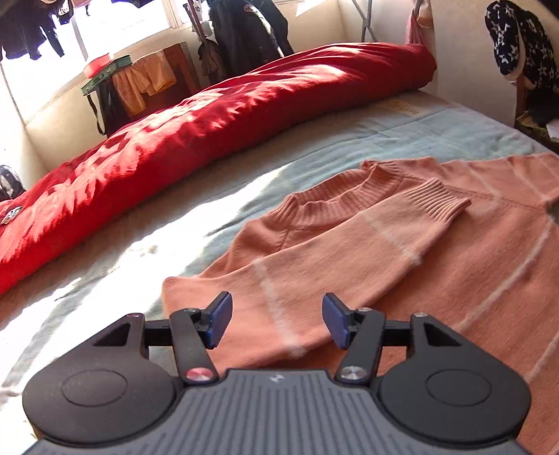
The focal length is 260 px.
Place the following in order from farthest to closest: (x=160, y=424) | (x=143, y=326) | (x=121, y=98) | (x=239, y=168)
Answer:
(x=121, y=98) → (x=239, y=168) → (x=143, y=326) → (x=160, y=424)

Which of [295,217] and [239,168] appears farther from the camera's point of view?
[239,168]

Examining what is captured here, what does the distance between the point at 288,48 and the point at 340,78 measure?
143.3 centimetres

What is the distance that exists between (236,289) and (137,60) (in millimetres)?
1593

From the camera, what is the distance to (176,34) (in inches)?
59.95

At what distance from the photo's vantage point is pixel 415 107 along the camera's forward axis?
542mm

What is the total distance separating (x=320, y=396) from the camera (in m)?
0.052

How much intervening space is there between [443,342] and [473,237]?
0.751 feet

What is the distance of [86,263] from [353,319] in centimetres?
52.4

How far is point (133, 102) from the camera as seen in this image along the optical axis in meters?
1.248

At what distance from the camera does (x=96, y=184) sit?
0.458 meters

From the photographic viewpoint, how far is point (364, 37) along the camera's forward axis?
1.745 m

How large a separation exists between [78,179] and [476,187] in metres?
0.822

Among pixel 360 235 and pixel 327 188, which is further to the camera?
pixel 327 188

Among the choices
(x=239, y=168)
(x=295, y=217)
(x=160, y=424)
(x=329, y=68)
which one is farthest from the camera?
(x=329, y=68)

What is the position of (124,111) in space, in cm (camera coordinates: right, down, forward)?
(-93.1, -76.6, 126.4)

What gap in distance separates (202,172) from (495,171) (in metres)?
0.562

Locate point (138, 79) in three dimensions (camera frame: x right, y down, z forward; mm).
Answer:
(-819, -924, 1178)

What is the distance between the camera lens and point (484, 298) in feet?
0.604

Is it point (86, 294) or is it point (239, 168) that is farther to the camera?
point (239, 168)

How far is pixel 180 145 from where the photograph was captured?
1.571ft

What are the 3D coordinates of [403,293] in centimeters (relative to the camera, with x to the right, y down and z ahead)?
(11.7, 5.3, 21.8)

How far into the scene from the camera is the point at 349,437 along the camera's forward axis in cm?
3.9
